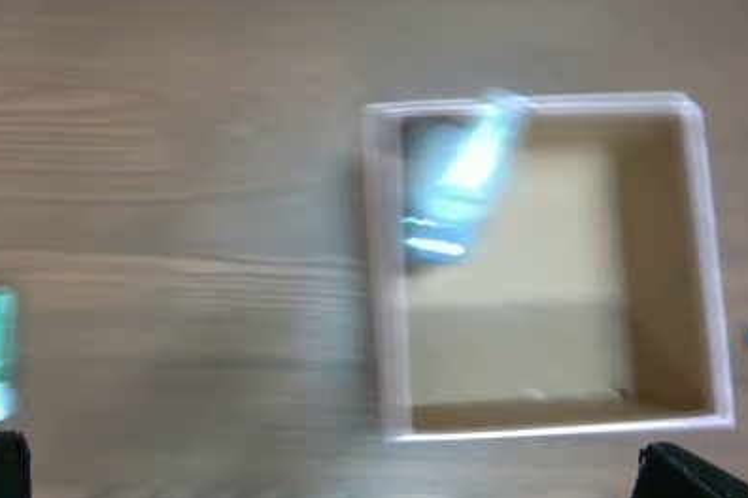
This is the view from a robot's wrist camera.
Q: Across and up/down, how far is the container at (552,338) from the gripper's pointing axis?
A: right by 15.1 cm, then down by 17.6 cm
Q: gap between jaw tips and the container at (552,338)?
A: roughly 37.0 cm
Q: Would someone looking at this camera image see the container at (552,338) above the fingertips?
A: yes
